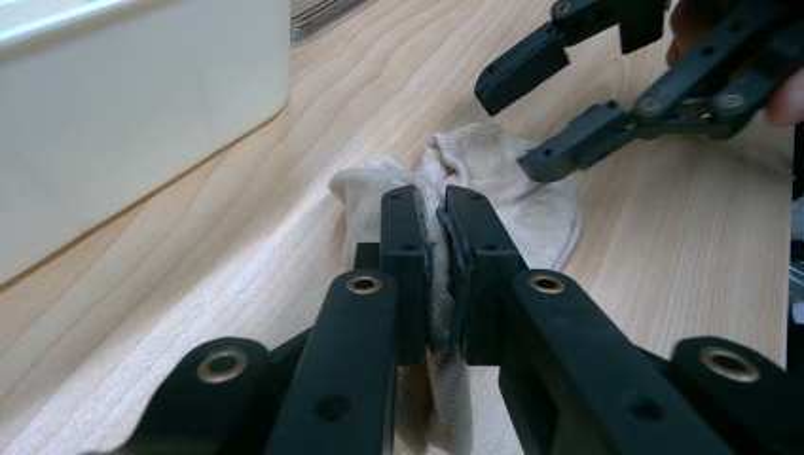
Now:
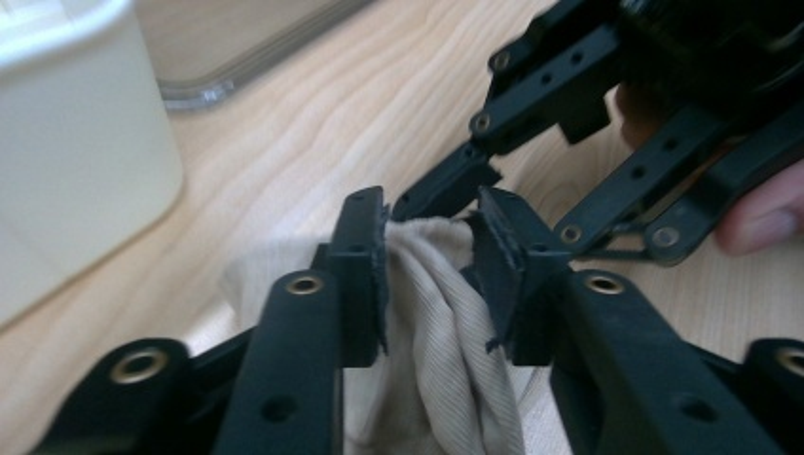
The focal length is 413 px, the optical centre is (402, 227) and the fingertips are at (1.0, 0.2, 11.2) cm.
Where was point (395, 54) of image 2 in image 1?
[442, 9]
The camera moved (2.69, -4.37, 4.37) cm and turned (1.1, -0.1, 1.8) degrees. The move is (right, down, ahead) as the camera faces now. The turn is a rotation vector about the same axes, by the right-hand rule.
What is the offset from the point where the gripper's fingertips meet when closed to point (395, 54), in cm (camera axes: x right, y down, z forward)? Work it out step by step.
Same point in image 1: (442, 9)
Lens distortion: small
Corrected for the turn = (442, 9) rotated by (-1.1, 0.1, -1.8) degrees = (436, 18)
Disparity in x = 436 − 395 = 41 px
Pixels from centre = 436 − 402 = 34 px
Depth = (focal length × move right − pixels from centre × move ahead) ÷ disparity = (413 × 2.69 − 34 × 4.37) ÷ 41 = (1110.97 − 148.58) ÷ 41 = 962.39 ÷ 41 = 23.5 cm
Right of the camera = (x − centre x) × depth ÷ focal length = (395 − 402) × 23.5 ÷ 413 = -0.4 cm
Down from the camera = (y − centre y) × depth ÷ focal length = (54 − 227) × 23.5 ÷ 413 = -9.8 cm
From the fingertips = (right, down, depth) − fingertips = (-0.4, -9.8, 23.5) − (1.0, 0.2, 11.2) = (-1.4, -10.0, 12.3) cm
Is that point where the fingertips would close? no
